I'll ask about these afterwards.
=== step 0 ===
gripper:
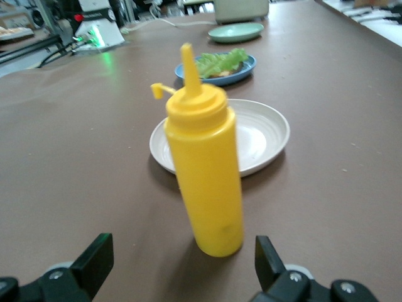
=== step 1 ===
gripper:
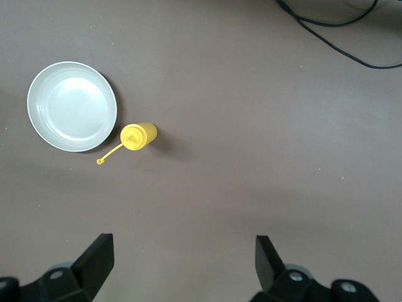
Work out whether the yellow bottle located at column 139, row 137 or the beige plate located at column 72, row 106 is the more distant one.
the beige plate
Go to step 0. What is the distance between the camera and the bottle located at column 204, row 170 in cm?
roughly 15.6 centimetres
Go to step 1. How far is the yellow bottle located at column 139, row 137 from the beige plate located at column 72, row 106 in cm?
roughly 24.1 centimetres
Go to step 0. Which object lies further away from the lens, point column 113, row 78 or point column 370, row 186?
point column 113, row 78
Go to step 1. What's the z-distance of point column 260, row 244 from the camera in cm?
roughly 13.6 centimetres
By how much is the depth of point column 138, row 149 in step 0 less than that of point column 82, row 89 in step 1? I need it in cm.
16.4 centimetres
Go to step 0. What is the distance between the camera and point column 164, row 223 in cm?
roughly 26.2 centimetres
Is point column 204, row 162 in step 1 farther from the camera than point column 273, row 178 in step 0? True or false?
true
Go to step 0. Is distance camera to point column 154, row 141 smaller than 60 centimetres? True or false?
true
